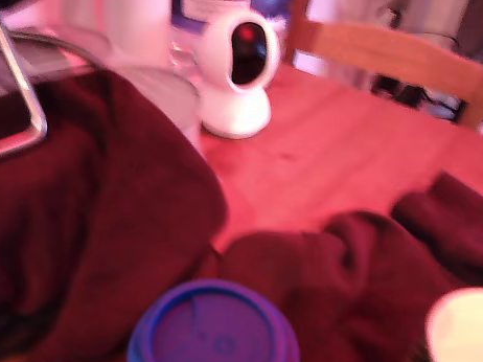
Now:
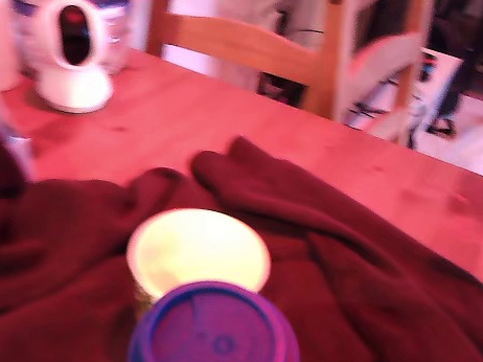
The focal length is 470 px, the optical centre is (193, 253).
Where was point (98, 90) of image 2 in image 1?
[261, 113]
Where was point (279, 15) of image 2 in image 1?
[393, 15]
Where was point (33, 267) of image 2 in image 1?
hidden
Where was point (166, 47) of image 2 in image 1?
[297, 55]
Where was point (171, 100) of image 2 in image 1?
[333, 122]
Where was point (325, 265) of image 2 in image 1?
out of view
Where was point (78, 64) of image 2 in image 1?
[246, 86]
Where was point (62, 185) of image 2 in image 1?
[277, 240]
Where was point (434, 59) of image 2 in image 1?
out of view
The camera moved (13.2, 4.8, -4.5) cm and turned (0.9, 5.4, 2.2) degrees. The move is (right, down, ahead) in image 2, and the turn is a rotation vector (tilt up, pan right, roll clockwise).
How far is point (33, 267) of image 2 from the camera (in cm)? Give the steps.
In image 1: hidden, so can't triangulate
Depth ≈ 35.8 cm
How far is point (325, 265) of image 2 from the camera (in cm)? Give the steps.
In image 1: out of view, so can't triangulate
Depth ≈ 38.5 cm
